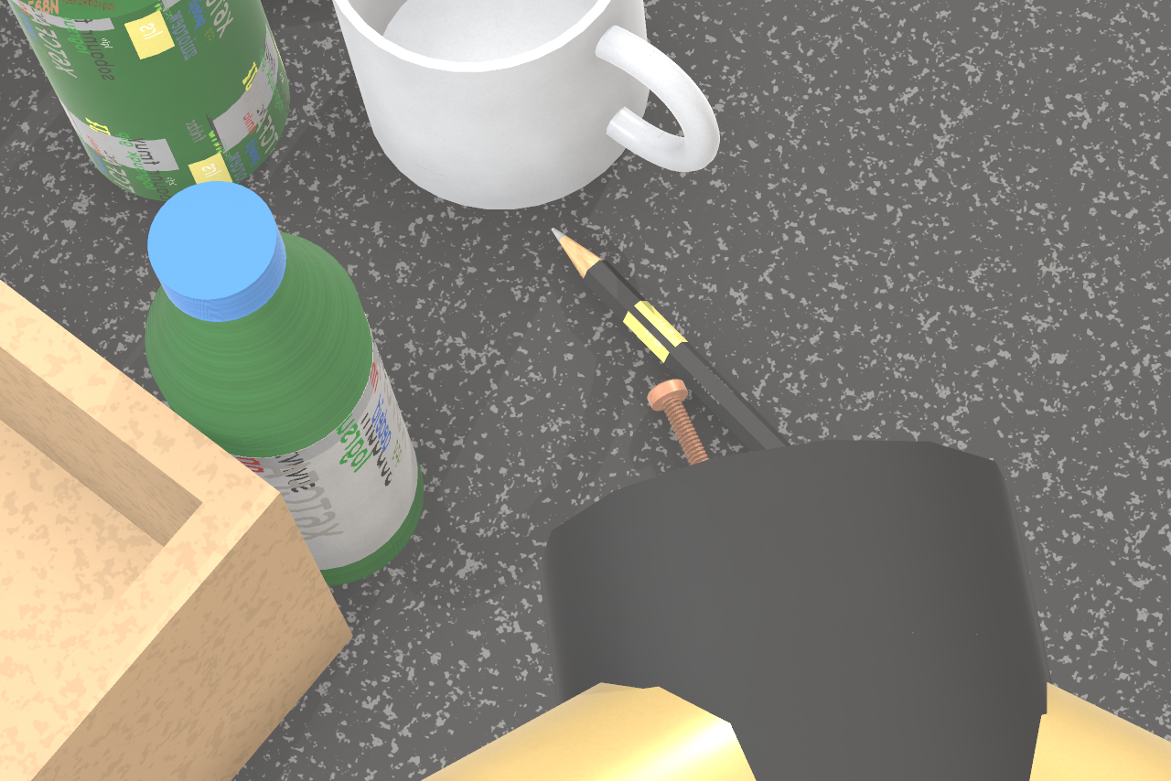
Operator: Could you estimate how far the mug seen at <520, 101> is from the camera? Give it in centimetres. A rough figure will do. Use a full sentence.
Robot: The mug seen at <520, 101> is at a depth of 78 centimeters.
Operator: From this vantage point, how far off is the pencil seen at <672, 348>? Give it in centimetres. A rough figure will do. Tell me briefly.
Robot: The depth of the pencil seen at <672, 348> is 81 centimeters.
Operator: Has the bottle seen at <282, 373> got more than 100 centimeters of space between it and the camera?
Robot: no
Operator: What distance separates the surface at <152, 729> from the camera? Give it in centimetres. A rough figure will do. Use a full sentence.
Robot: The estimated depth of the surface at <152, 729> from the camera is 70 centimeters.
Operator: Relative to the camera, is the surface at <895, 153> farther off than the surface at <1000, 654>?
Robot: yes
Operator: Estimate the distance from the camera to the surface at <352, 337>. Give it in centimetres. A rough figure will do. Use a full sentence.
Robot: In camera coordinates, the surface at <352, 337> has a depth of 69 centimeters.
